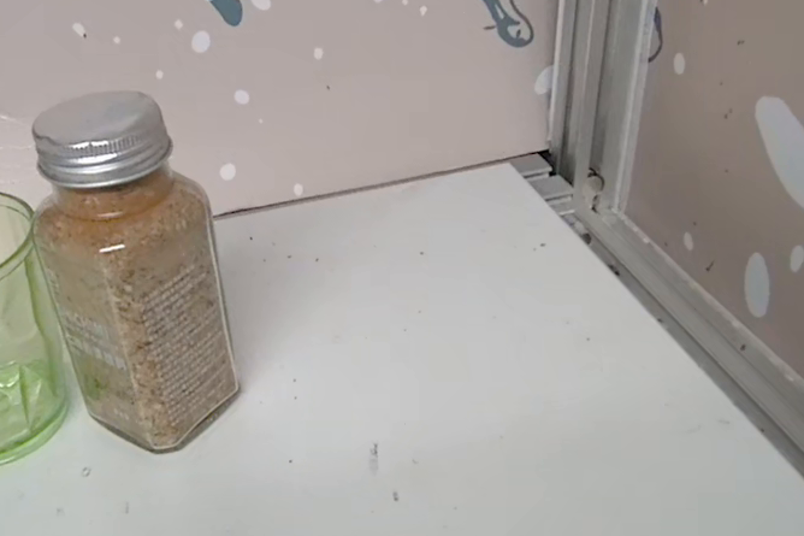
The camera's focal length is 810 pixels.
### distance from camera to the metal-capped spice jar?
approx. 10.3 inches

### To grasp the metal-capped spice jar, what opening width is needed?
approx. 2.3 inches

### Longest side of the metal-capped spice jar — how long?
approx. 4.7 inches

